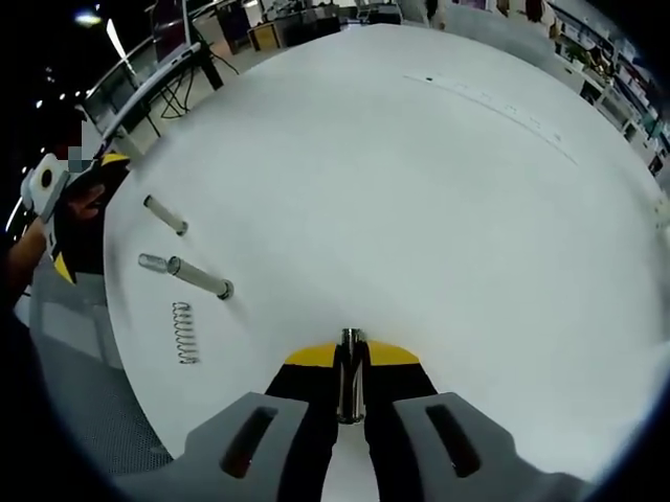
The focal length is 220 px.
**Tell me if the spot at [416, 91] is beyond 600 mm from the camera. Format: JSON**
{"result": false}

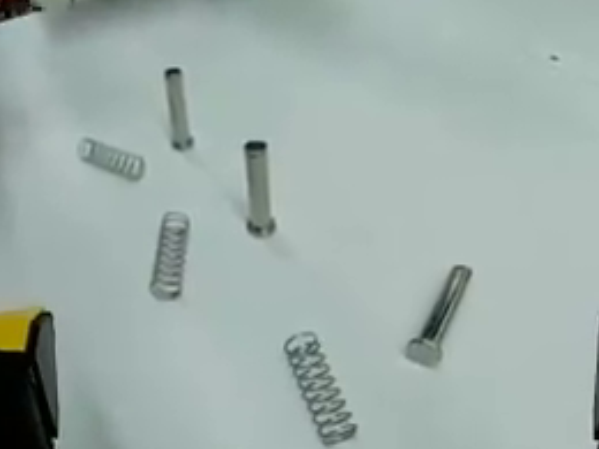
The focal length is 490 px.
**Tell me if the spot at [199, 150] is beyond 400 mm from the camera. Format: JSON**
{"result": false}

